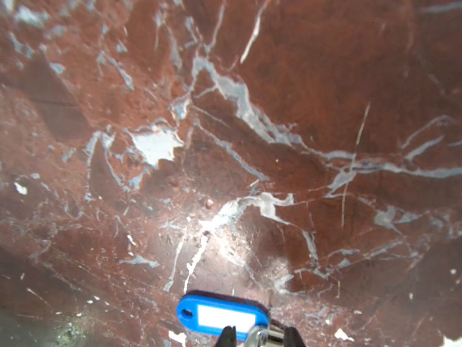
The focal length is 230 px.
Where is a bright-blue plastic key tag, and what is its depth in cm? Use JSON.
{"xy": [207, 312], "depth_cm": 11.8}
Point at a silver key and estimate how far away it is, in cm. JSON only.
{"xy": [263, 343], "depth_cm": 11.7}
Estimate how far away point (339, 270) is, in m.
0.102
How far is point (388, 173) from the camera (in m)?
0.086
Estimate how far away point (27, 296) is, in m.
0.139
